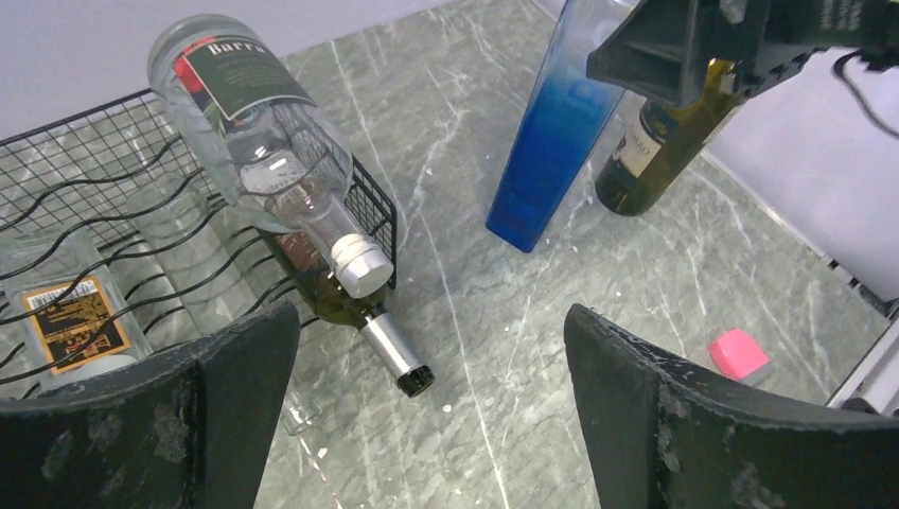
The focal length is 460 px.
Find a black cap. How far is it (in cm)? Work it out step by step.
Pixel: (417, 381)
Edges: (402, 390), (432, 373)
Span in pixels = √((432 − 402)² + (390 − 373)²) = 34 px
Physical span ≈ 2.7 cm
Depth = focal length × physical span / span in pixels = 460 × 2.7 / 34 = 36.5 cm
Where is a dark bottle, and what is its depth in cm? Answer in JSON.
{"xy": [360, 313], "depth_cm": 38.3}
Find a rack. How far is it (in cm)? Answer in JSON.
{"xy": [76, 163], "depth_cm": 47.3}
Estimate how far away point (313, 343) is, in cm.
42.4
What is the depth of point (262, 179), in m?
0.293
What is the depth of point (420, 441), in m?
0.396
